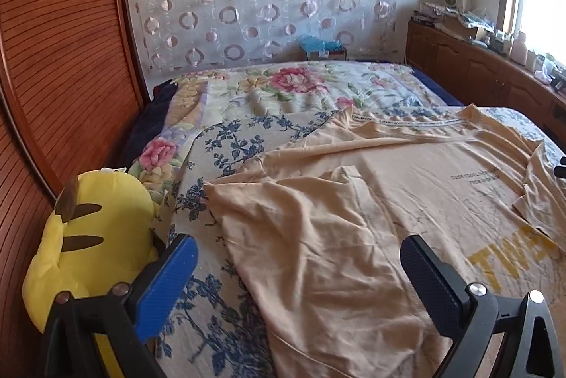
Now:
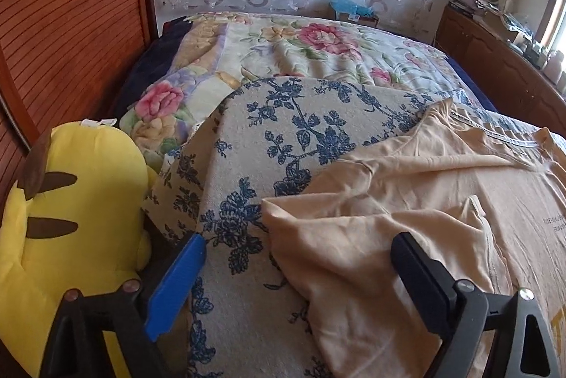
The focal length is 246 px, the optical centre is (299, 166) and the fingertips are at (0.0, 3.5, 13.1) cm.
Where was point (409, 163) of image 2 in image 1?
[288, 152]
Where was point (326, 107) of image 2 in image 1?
[253, 134]
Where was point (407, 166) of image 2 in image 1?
[287, 154]
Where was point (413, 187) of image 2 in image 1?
[300, 167]
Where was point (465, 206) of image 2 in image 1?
[334, 171]
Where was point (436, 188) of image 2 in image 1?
[317, 165]
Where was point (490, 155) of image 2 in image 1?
[382, 137]
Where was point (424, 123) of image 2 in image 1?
[319, 128]
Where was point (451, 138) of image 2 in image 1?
[342, 133]
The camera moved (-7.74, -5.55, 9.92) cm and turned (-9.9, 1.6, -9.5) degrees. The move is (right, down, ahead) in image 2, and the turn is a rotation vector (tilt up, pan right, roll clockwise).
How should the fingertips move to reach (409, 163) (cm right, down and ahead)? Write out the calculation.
In image 1: (288, 152)
Lens distortion: small
Corrected for the turn = (288, 152) rotated by (9.9, -1.6, 9.5) degrees = (287, 106)
Disparity in x = 287 − 409 = -122 px
Pixels from centre = 287 − 299 = -12 px
Depth = (focal length × move right − pixels from centre × move ahead) ÷ disparity = (246 × (-7.74) − (-12) × 9.92) ÷ (-122) = (-1904.04 − (-119.04)) ÷ (-122) = -1785 ÷ (-122) = 14.6 cm
Right of the camera ≈ 7.0 cm
Down from the camera ≈ -0.2 cm
Offset = (right, down, depth) − fingertips = (7.0, -0.2, 14.6) − (0.0, 3.5, 13.1) = (7.0, -3.7, 1.5) cm
Is that point where the fingertips would close? no
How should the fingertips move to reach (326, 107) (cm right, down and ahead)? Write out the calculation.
In image 1: (253, 134)
Lens distortion: small
Corrected for the turn = (253, 134) rotated by (9.9, -1.6, 9.5) degrees = (254, 81)
Disparity in x = 254 − 326 = -72 px
Pixels from centre = 254 − 299 = -45 px
Depth = (focal length × move right − pixels from centre × move ahead) ÷ disparity = (246 × (-7.74) − (-45) × 9.92) ÷ (-72) = (-1904.04 − (-446.4)) ÷ (-72) = -1457.64 ÷ (-72) = 20.2 cm
Right of the camera ≈ 2.2 cm
Down from the camera ≈ -5.0 cm
Offset = (right, down, depth) − fingertips = (2.2, -5.0, 20.2) − (0.0, 3.5, 13.1) = (2.2, -8.5, 7.1) cm
Is that point where the fingertips would close? no
